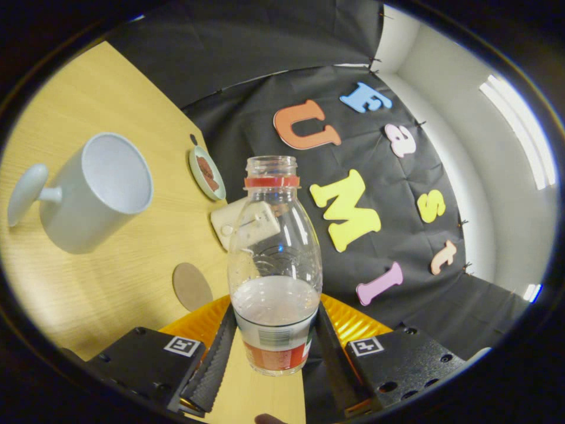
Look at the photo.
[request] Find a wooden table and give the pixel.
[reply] column 128, row 277
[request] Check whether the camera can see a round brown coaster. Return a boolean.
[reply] True
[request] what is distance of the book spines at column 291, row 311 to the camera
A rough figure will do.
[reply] Not found.
